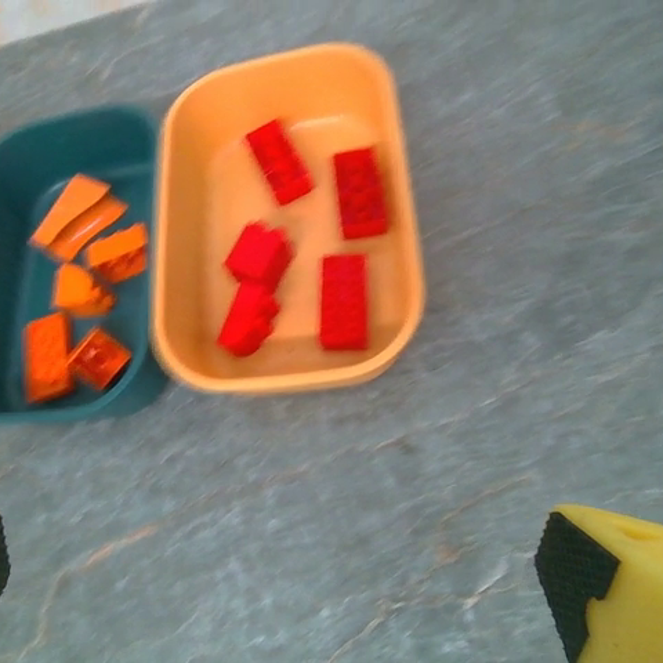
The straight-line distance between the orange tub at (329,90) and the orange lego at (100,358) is 0.262 m.
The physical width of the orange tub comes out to 0.169 m.
